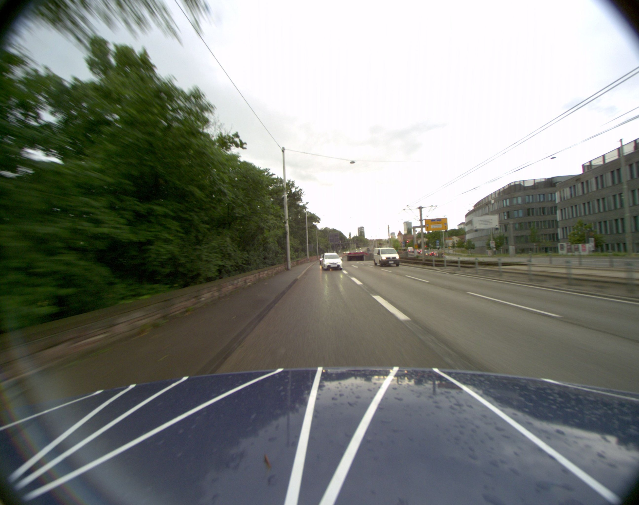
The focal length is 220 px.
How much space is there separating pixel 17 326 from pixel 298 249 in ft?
127

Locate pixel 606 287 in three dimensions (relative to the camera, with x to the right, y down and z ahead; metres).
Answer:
(10.39, 1.16, 8.15)

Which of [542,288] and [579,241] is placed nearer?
[542,288]

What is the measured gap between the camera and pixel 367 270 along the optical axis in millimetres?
21140

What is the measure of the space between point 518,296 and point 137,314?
37.1 ft

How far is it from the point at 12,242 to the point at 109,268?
17.3 feet

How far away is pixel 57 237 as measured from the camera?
12.9ft

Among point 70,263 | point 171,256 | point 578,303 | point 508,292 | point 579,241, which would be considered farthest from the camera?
point 579,241

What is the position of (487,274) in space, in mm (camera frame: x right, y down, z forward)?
(10087, 1161, 13618)

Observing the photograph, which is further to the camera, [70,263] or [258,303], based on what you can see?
[258,303]

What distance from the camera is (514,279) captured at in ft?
36.6

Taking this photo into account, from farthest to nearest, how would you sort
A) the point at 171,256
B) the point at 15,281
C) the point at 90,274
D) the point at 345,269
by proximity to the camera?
1. the point at 345,269
2. the point at 171,256
3. the point at 90,274
4. the point at 15,281

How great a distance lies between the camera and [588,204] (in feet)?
126

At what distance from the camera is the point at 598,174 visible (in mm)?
35922

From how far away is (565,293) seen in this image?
7.99 m

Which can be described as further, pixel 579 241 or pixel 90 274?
pixel 579 241

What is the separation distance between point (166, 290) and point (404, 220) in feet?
94.0

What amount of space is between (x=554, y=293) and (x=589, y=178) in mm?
49165

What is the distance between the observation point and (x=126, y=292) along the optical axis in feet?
19.8

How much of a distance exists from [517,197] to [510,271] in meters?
66.9

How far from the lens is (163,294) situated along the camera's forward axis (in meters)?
6.42

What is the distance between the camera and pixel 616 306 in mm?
6254

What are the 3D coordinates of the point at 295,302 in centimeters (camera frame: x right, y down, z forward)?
(-88, 165, 778)
